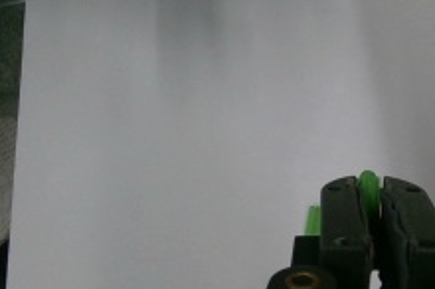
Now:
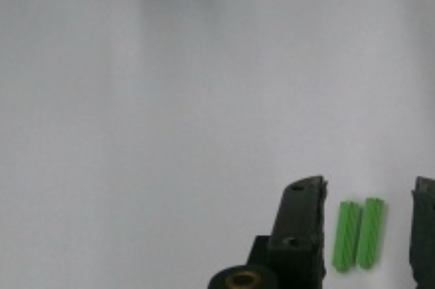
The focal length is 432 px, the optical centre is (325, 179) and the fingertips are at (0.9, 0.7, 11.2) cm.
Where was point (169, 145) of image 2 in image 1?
[178, 152]
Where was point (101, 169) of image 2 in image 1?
[123, 171]
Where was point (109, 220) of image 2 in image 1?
[130, 215]
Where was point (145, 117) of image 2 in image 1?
[159, 127]
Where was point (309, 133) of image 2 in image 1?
[290, 142]
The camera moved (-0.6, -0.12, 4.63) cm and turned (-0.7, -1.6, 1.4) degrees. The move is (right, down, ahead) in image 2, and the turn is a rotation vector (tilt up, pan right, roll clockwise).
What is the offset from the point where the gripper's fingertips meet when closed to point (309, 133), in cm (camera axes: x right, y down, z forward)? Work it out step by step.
In image 1: (290, 142)
Lens distortion: small
Without the rotation = (290, 142) rotated by (0.7, 1.6, -1.4) degrees = (301, 137)
Disparity in x = 301 − 309 = -8 px, too small to triangulate
Depth ≈ 17.3 cm
Right of the camera = (x − centre x) × depth ÷ focal length = (309 − 325) × 17.3 ÷ 432 = -0.6 cm
Down from the camera = (y − centre y) × depth ÷ focal length = (133 − 179) × 17.3 ÷ 432 = -1.8 cm
Offset = (right, down, depth) − fingertips = (-0.6, -1.8, 17.3) − (0.9, 0.7, 11.2) = (-1.5, -2.5, 6.1) cm
Would closing now pinch that exact spot? no
